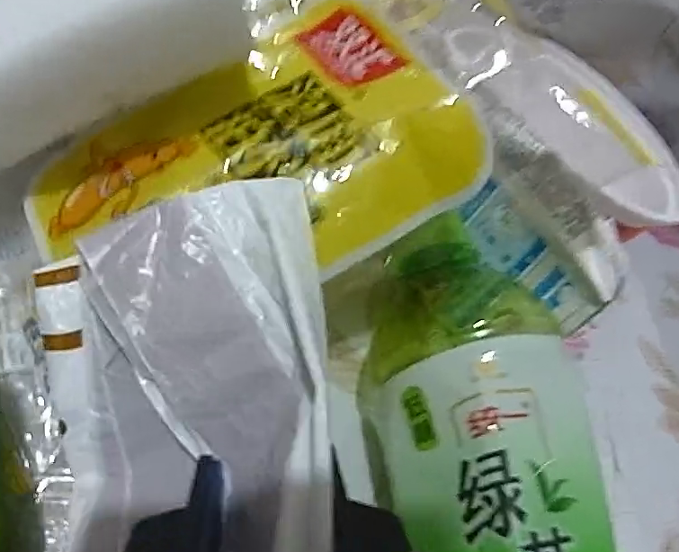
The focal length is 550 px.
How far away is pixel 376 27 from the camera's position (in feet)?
0.549

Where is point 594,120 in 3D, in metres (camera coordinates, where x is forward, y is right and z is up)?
(0.289, 0.149, 0.092)

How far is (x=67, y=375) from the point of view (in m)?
0.121

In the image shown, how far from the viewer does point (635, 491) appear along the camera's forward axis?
0.212m

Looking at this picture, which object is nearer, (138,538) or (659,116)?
(138,538)

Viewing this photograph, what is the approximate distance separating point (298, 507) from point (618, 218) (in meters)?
0.181

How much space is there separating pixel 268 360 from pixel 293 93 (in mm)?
85

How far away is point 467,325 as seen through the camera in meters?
0.147

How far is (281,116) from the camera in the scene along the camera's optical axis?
0.515 ft

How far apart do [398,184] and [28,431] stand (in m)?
0.125

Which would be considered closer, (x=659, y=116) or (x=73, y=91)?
(x=73, y=91)

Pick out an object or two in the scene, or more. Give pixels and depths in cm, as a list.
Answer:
- green tea bottle (495,450): 12.6 cm
- yellow noodle packet (262,153): 15.2 cm
- white sponge (74,46): 11.7 cm

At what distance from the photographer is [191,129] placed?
0.505 ft

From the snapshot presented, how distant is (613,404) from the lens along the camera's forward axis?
23.8cm

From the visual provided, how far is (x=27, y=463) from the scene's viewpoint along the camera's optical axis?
12.8 cm

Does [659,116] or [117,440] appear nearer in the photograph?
[117,440]

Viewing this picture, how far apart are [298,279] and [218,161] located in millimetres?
49

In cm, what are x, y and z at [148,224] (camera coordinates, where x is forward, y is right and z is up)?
(12.5, -4.4, 1.3)
